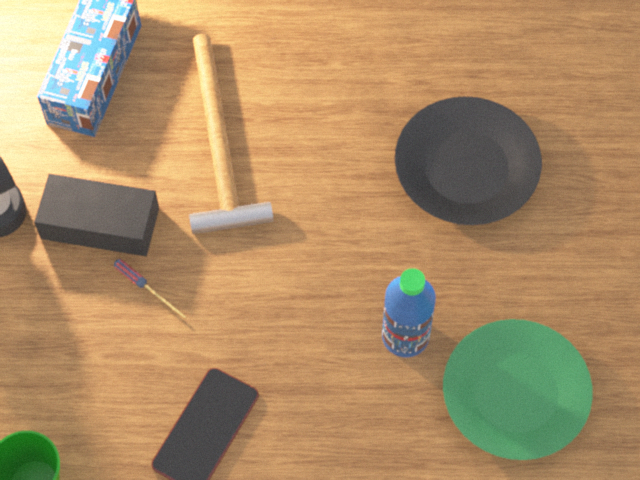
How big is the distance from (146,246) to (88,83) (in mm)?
241

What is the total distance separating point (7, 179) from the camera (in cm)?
191.2

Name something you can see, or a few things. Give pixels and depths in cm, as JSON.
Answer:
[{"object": "plate", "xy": [517, 389], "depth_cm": 190.1}, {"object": "bottle", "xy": [408, 314], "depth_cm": 181.0}]

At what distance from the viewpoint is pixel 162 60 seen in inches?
83.67

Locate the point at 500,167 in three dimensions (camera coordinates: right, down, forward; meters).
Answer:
(0.247, -0.099, 2.042)

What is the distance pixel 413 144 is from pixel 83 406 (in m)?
0.569

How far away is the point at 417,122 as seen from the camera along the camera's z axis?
2.055 meters

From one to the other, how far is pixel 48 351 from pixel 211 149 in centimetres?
35.4

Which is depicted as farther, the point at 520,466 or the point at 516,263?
the point at 516,263

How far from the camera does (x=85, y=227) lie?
6.403 feet

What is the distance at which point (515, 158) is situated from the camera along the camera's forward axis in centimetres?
204.3

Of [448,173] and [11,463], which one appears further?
[448,173]

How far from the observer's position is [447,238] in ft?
6.560

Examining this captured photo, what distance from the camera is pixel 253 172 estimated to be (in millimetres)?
2045

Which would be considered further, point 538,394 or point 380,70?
point 380,70

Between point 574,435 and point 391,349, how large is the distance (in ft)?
0.836

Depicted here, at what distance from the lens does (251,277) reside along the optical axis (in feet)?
6.482

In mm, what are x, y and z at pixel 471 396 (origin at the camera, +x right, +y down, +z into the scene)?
(193, 199, 1895)
